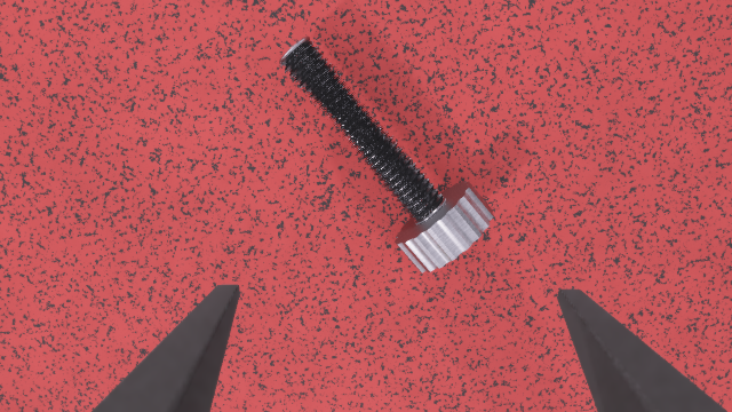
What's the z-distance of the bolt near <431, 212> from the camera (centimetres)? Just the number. 27.3
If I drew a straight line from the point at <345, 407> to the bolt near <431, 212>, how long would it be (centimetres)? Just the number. 13.4
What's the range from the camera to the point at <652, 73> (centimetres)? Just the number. 29.2
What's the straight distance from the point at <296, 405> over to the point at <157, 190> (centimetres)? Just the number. 14.6
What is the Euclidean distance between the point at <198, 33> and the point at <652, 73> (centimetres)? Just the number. 23.6
